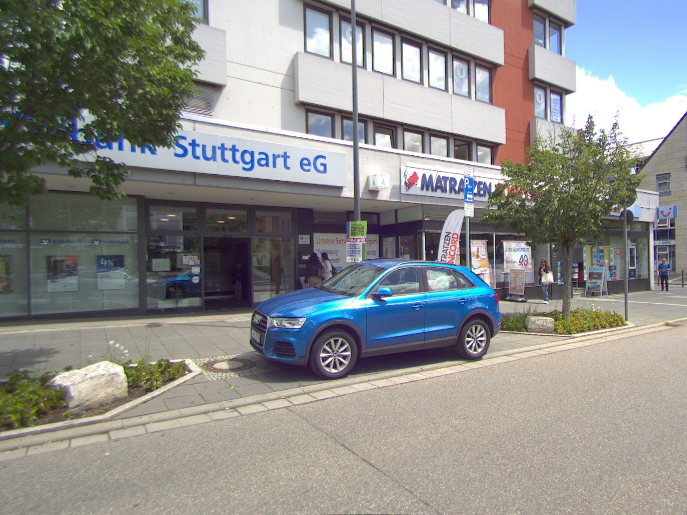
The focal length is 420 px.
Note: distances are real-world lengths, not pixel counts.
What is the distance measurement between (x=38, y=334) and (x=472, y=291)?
7.64 metres

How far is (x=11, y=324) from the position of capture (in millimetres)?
8701

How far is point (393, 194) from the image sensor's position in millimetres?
12972

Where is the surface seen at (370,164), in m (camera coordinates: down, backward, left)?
(-2.66, -12.56, -0.82)

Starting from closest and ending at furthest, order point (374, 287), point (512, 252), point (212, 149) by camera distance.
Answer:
point (374, 287)
point (212, 149)
point (512, 252)

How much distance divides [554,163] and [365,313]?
7.76 m

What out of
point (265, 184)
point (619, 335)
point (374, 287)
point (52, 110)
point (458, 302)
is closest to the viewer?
point (52, 110)

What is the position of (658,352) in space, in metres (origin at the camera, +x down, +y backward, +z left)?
(1.59, -7.06, -5.51)

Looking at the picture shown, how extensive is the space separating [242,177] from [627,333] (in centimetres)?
959

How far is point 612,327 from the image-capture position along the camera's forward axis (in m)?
9.57

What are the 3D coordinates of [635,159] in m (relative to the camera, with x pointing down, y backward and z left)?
(-2.40, -10.31, -7.42)

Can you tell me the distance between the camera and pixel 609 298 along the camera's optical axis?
15.9 m

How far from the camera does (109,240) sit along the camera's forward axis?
11.3 m

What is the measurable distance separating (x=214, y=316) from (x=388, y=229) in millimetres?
7241

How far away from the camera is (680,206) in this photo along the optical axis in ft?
131

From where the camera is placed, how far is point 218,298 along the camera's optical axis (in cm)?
1589

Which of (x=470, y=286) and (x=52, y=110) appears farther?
(x=470, y=286)

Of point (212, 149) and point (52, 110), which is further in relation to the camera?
point (212, 149)

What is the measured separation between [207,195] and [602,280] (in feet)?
55.1

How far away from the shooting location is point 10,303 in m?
10.3

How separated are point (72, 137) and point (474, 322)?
20.1ft

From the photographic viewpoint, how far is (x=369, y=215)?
647 inches

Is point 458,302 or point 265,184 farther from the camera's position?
point 265,184
